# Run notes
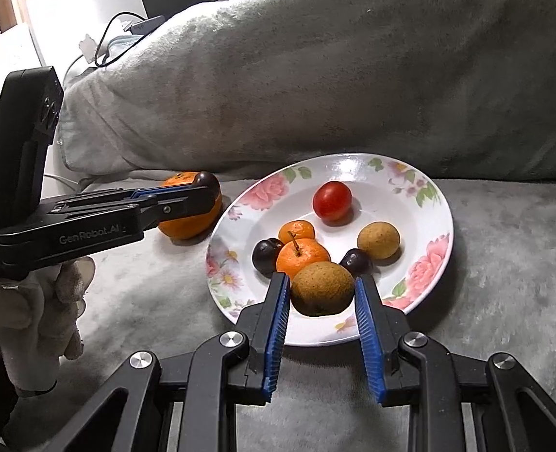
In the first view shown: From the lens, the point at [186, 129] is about 12.7 inches away.
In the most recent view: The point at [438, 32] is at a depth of 6.3 inches.
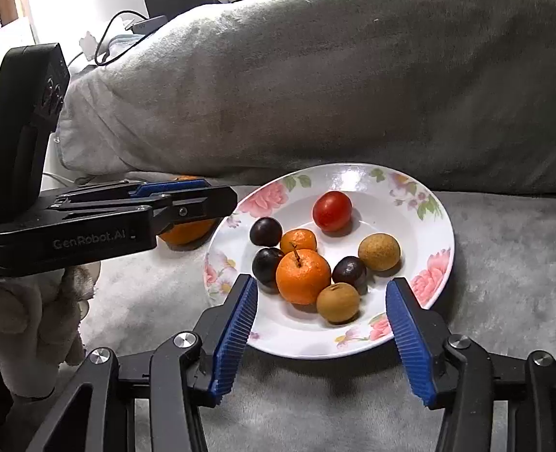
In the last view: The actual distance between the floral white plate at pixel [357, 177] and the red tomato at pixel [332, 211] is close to 1.9 inches.
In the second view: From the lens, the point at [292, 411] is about 5.9 inches away.
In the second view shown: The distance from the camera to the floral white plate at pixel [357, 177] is 10.0 inches.
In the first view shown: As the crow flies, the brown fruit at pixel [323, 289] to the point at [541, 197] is 8.6 inches.
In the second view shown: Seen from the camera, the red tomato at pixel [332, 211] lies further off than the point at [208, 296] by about 1.3 inches.
